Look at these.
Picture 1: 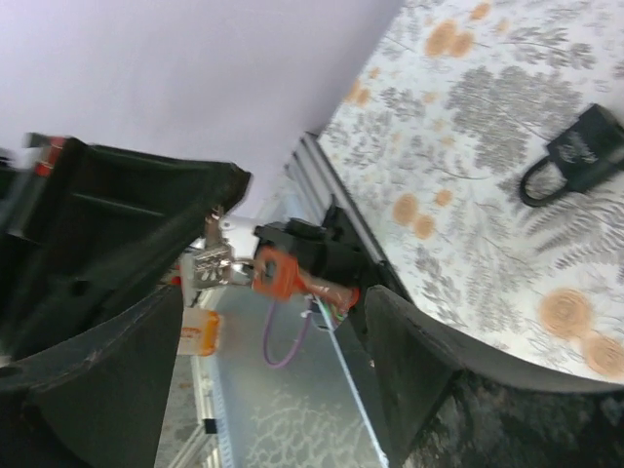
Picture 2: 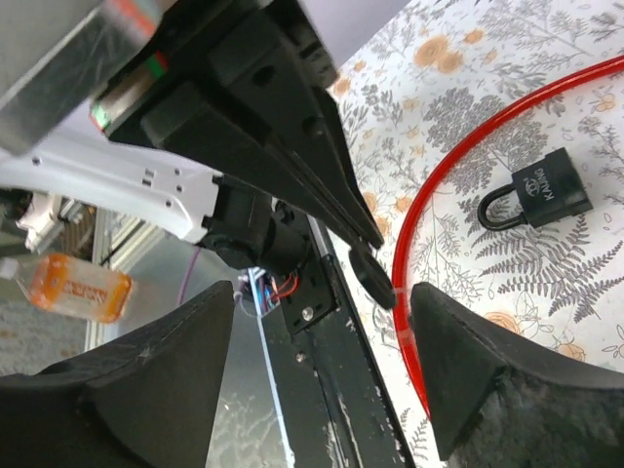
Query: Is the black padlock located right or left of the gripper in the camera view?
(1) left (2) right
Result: (2)
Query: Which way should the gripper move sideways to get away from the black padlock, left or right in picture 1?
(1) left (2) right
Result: (1)
